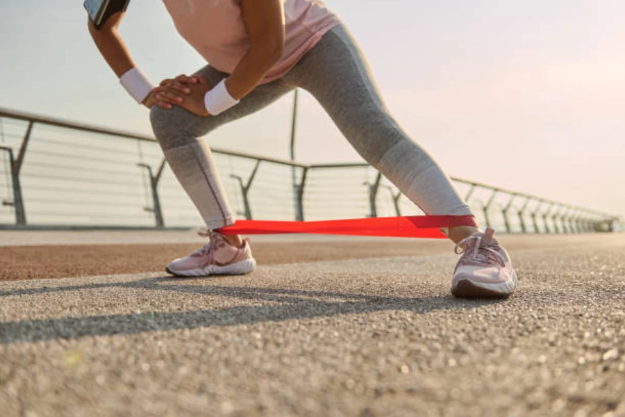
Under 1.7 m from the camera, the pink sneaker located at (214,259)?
no
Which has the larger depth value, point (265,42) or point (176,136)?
point (176,136)
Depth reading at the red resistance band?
2.20 m
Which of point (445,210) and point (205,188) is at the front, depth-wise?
point (445,210)
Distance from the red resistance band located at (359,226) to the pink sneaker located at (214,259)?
0.47 m
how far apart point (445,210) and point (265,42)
0.58 m
